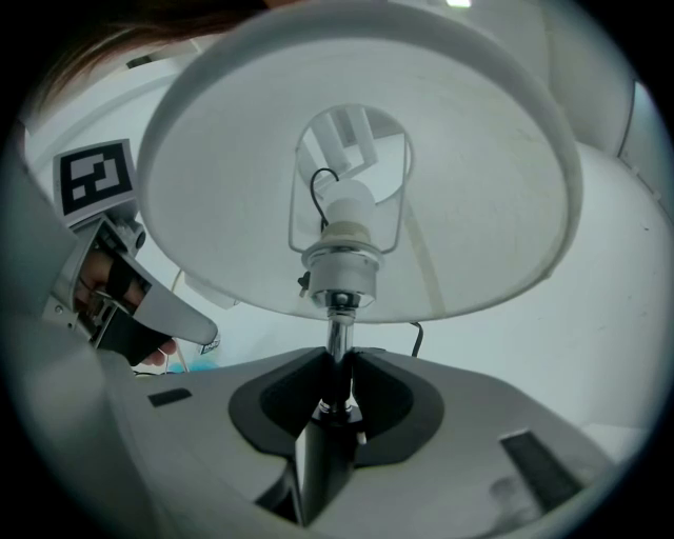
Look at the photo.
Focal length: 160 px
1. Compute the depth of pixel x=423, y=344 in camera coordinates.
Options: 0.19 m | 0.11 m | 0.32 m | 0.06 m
0.32 m
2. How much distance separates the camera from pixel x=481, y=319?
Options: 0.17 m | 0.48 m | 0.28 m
0.28 m
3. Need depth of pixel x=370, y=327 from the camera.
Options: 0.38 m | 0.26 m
0.38 m
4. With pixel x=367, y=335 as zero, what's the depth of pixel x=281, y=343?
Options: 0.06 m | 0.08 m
0.08 m
